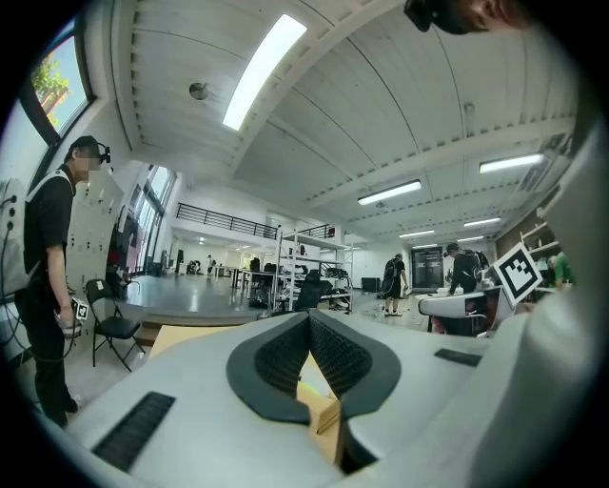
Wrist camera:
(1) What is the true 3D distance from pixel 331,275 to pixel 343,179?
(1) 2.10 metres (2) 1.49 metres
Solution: 1
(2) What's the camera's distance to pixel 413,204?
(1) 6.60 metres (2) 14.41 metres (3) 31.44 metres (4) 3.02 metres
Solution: 4
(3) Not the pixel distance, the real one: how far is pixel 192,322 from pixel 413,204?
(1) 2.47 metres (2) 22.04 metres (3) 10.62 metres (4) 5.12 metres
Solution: 4
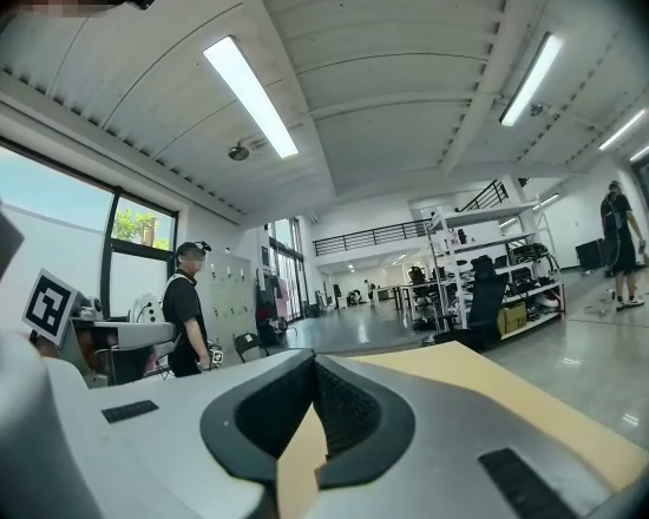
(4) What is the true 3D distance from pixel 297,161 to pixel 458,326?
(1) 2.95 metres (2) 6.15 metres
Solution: 1
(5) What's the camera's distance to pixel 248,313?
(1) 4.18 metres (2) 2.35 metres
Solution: 2
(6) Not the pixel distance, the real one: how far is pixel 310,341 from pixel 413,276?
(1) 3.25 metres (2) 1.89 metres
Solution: 1
